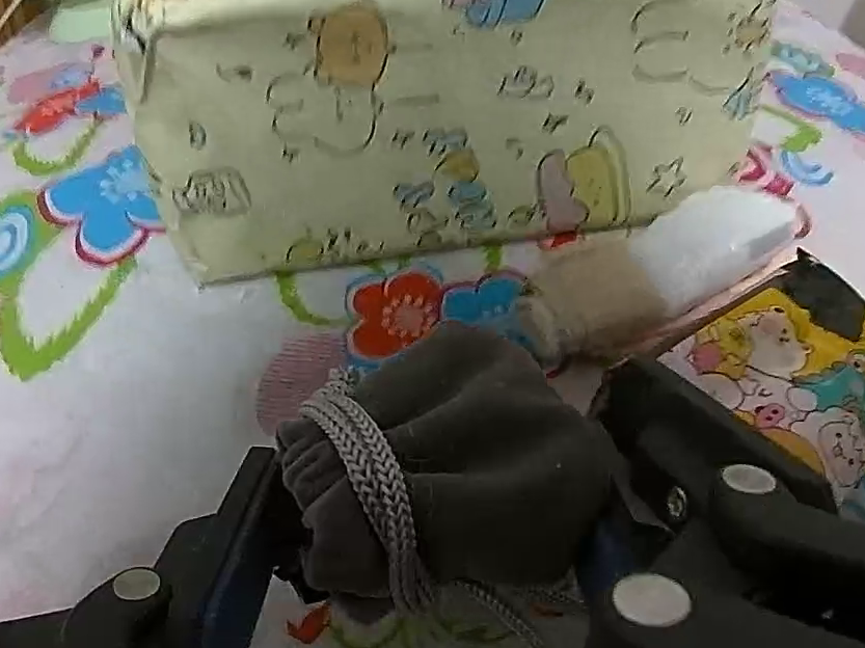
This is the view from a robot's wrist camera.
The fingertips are 2.0 centimeters off the table.
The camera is 13.5 centimeters above the table.
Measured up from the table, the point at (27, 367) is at 0.0 centimeters.
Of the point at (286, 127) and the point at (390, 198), the point at (390, 198) is lower.
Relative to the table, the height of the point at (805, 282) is 4.4 centimeters.
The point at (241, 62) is 7.7 centimeters above the table.
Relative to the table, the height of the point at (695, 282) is 2.2 centimeters.
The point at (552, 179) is 2.7 centimeters above the table.
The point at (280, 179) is 4.0 centimeters above the table.
